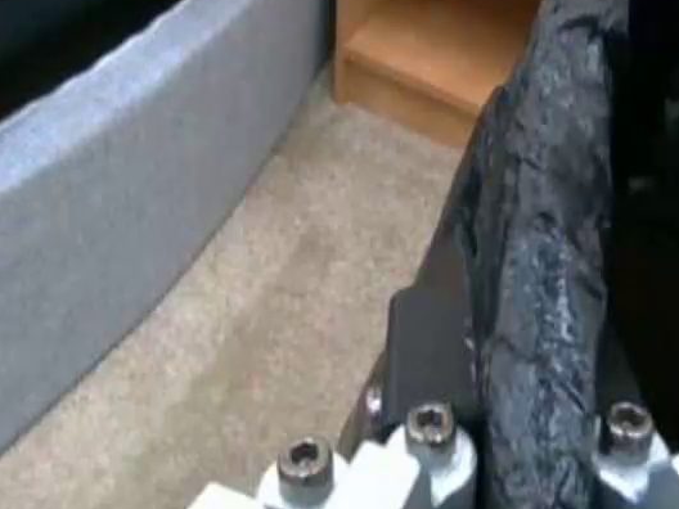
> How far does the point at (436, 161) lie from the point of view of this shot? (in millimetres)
Around 806 mm.
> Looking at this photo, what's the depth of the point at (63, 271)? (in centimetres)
Roughly 53.6 cm.
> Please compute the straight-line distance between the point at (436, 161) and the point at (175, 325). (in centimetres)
About 36.0 cm, straight-line.
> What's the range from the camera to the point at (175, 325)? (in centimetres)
Its depth is about 63.4 cm.
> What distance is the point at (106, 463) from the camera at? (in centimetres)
Looks like 54.6 cm.
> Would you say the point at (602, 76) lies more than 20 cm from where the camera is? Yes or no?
No.
